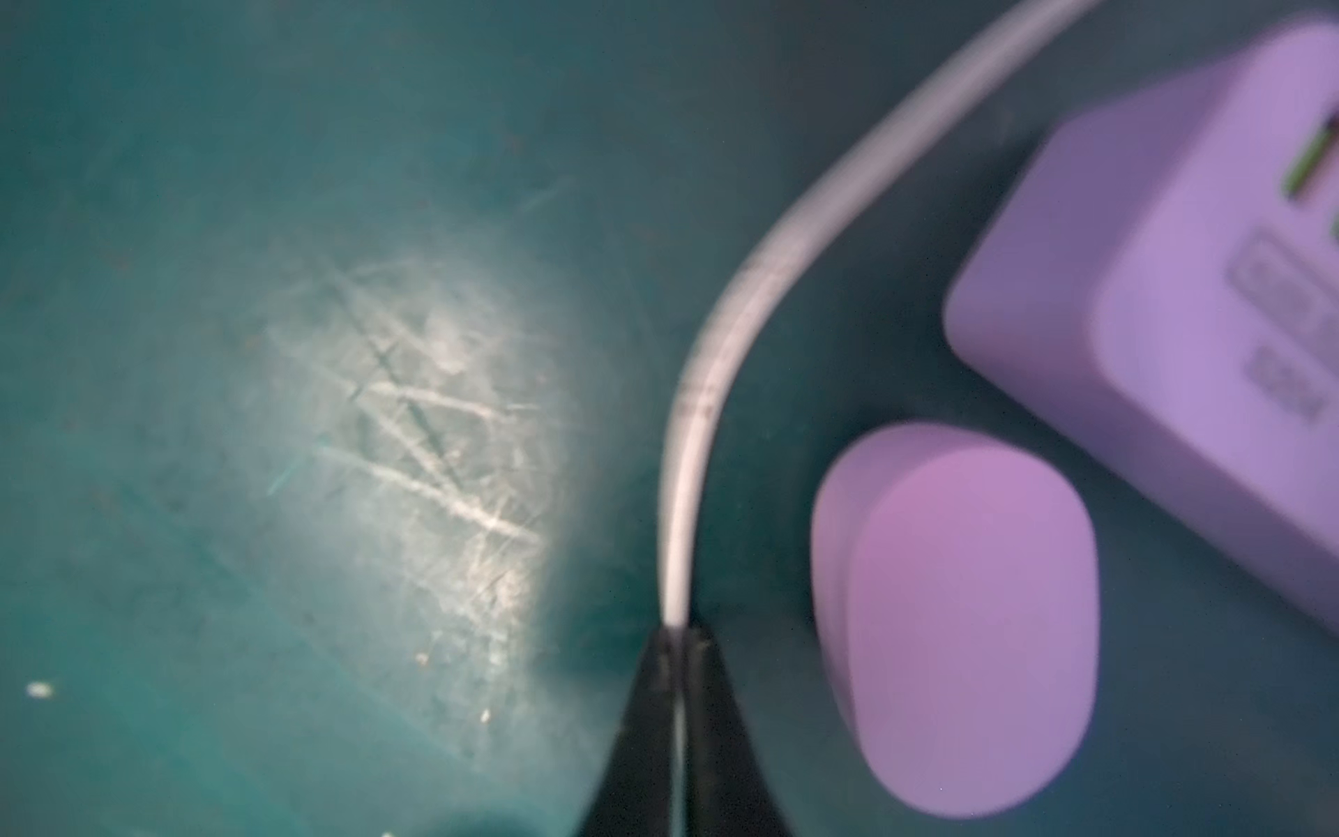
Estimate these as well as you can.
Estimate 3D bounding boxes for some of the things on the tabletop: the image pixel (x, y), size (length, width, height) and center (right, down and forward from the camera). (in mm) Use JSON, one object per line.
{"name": "purple oval object", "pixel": [955, 579], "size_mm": [57, 41, 27], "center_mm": [45, 28, 86]}

